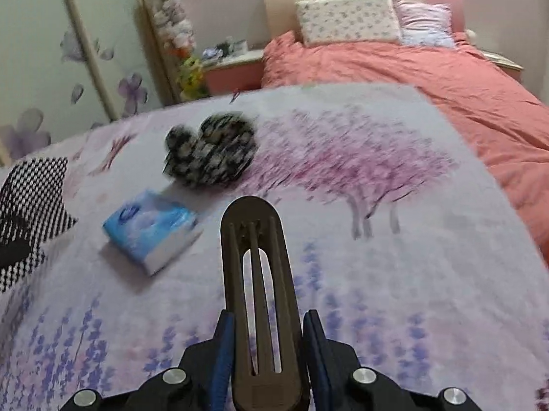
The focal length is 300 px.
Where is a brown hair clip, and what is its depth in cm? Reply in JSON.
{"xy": [270, 401], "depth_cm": 8.8}
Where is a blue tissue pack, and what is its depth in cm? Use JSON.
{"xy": [150, 227], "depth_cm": 20.6}
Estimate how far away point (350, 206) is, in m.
0.22
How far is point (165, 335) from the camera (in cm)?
17.0
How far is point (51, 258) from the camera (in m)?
0.24
